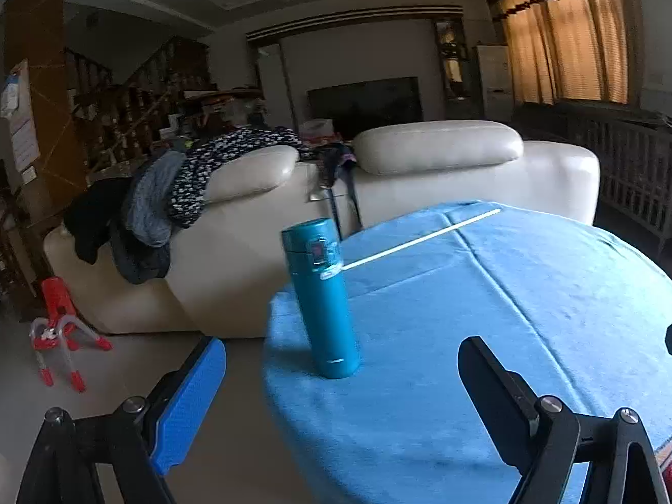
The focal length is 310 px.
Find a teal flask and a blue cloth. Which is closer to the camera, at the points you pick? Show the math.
Teal flask: pixel (322, 302), depth ≈ 35.8 cm
Blue cloth: pixel (519, 312), depth ≈ 45.6 cm
Comparison: 35.8 < 45.6
Closer: teal flask
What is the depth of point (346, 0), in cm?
344.7
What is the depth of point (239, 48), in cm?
378.7
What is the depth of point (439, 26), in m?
3.604
